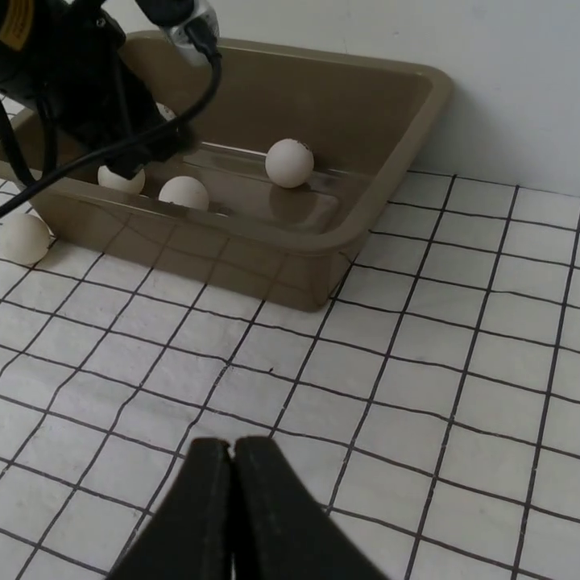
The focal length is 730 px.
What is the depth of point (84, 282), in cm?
57.8
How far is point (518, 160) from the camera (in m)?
0.579
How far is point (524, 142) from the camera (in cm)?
56.8
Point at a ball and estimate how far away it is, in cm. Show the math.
Pixel: (289, 158)
Edges: (267, 153), (310, 174)
Apparent size = √((310 − 267)² + (174 − 153)²) = 48 px
Real size ≈ 4.0 cm
Distance from the camera = focal length × real size ÷ apparent size = 730 × 4.0 ÷ 48 = 60.8 cm
